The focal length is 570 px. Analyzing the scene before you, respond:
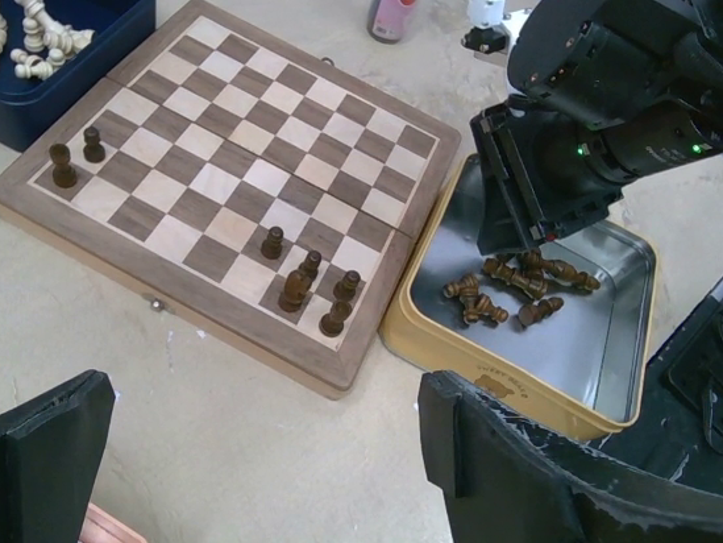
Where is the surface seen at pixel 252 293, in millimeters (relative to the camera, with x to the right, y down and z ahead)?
(-78, 15, 393)

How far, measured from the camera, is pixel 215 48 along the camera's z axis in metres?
0.505

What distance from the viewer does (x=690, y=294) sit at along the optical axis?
1.867 feet

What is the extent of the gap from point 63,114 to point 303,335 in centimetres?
25.6

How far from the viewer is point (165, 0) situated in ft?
1.816

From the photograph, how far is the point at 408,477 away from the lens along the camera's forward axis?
1.277ft

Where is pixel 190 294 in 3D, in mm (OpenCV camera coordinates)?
(-118, 16, 378)

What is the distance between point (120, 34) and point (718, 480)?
586mm

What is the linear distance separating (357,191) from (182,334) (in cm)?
18.3

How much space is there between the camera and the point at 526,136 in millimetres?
385

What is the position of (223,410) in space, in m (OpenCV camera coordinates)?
(-0.093, 0.093, 0.370)

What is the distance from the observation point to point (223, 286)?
389 millimetres

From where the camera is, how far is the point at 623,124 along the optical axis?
0.324 metres

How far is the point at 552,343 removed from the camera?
1.585ft

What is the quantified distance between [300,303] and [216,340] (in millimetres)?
66

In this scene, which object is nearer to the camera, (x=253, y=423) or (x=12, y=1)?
(x=253, y=423)

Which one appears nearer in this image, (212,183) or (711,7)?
(711,7)

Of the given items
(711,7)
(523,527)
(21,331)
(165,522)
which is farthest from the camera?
(21,331)

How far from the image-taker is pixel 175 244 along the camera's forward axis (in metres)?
0.394

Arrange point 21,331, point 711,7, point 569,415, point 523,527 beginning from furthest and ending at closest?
point 569,415
point 21,331
point 711,7
point 523,527

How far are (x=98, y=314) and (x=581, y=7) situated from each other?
0.335m

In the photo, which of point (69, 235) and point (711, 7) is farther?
point (69, 235)

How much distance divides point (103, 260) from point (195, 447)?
0.463 ft
